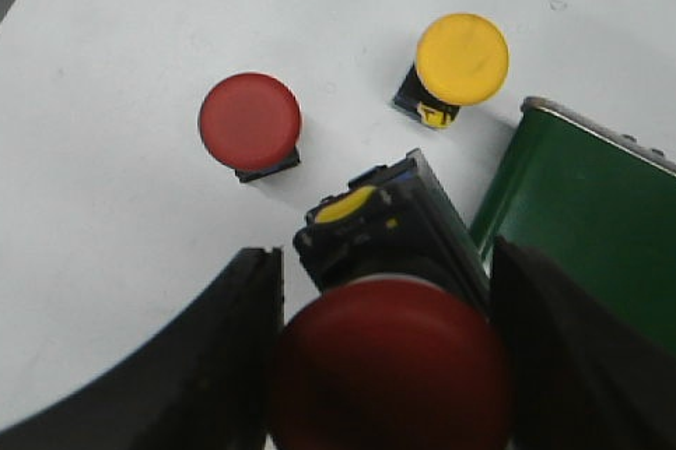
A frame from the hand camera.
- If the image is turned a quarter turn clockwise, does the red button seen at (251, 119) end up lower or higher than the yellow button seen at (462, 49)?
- higher
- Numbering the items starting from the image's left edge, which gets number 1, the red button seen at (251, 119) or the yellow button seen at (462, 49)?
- the red button
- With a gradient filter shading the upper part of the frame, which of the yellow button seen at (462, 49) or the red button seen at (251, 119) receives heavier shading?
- the yellow button
